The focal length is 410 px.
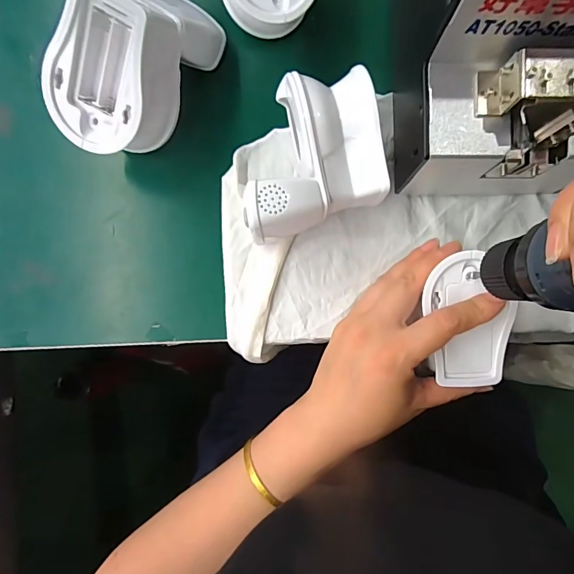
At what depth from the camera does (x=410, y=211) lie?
1.036 ft

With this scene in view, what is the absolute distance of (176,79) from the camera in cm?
29.2

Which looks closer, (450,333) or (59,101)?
(450,333)

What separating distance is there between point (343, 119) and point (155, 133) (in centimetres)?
13.2

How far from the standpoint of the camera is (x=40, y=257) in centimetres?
43.0

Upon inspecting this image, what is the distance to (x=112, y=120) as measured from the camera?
272mm

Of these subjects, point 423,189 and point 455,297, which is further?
point 423,189

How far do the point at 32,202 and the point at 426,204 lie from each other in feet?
1.224

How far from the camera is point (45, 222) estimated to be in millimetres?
437

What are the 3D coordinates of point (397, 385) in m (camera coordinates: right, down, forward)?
(0.070, 0.062, 0.248)

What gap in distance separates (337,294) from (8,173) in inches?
12.62

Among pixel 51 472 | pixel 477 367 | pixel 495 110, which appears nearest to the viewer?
pixel 495 110

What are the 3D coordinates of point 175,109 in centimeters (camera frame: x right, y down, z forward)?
(-7.7, -12.3, 30.2)

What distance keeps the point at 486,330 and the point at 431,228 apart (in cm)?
9.2

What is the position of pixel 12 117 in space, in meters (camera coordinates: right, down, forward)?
(-0.252, -0.155, 0.409)

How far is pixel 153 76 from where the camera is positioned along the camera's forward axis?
11.12 inches

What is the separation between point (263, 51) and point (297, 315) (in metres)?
0.205

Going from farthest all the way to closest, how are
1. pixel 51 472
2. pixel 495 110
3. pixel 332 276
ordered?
pixel 51 472 > pixel 332 276 > pixel 495 110

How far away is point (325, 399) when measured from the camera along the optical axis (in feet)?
0.881

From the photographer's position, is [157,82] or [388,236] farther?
[388,236]

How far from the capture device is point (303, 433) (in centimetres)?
27.0

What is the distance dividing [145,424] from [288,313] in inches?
25.08

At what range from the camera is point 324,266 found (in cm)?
31.5
